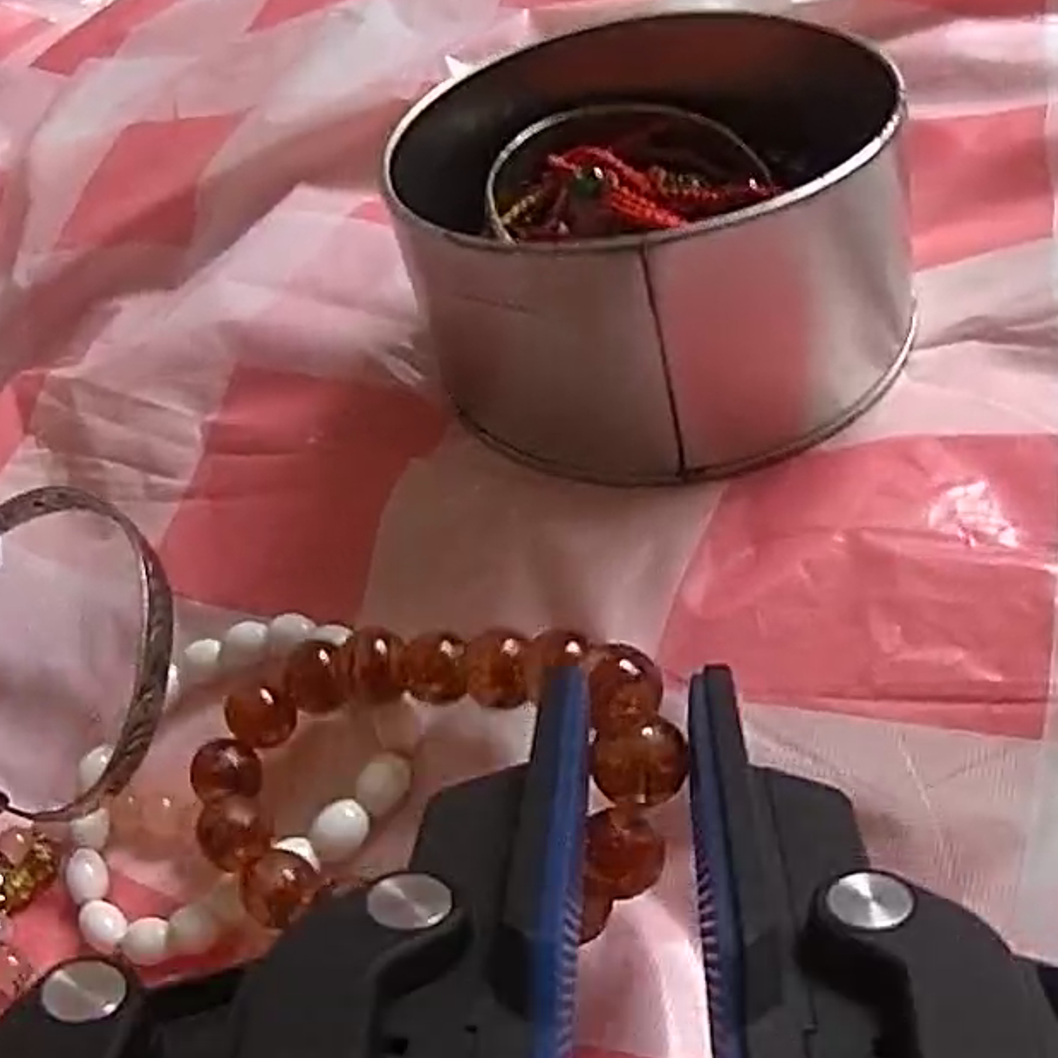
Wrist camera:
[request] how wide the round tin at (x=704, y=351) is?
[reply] 9 centimeters.
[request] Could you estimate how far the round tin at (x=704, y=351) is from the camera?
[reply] 17 centimeters.
